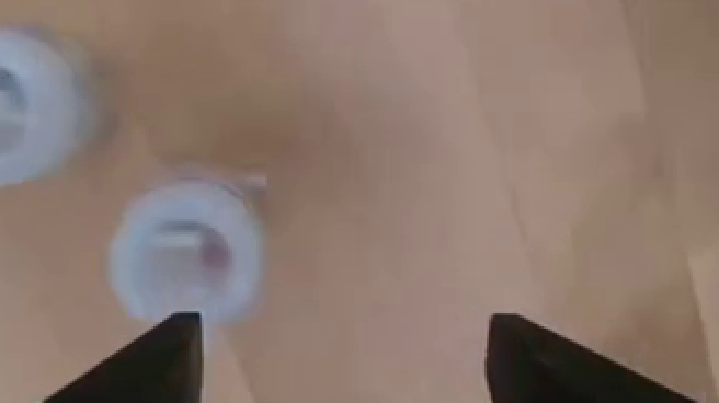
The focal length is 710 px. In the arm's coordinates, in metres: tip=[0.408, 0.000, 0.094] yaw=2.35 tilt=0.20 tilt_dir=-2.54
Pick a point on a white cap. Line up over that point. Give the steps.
White cap: pixel (1, 112)
Where the gripper would land: (309, 234)
Error right in the image ≈ -0.067 m
Error up in the image ≈ 0.035 m
Image right, in the arm's axes = (cos(yaw), sin(yaw)) = (cos(2.35), sin(2.35)) = (-0.703, 0.711)
Image up, in the arm's axes = (-sin(yaw), cos(yaw)) = (-0.711, -0.703)
Move = error right × image right + error up × image up = -0.067 × (-0.703, 0.711) + 0.035 × (-0.711, -0.703) = (0.022, -0.072) m
New position = tip + move = (0.408, 0.000) + (0.022, -0.072) = (0.430, -0.072) m
Length of the move = √(0.022² + (-0.072)²) = 0.075 m
Lined up before the move (within 0.02 m)? 0.075 ≥ 0.02, so no
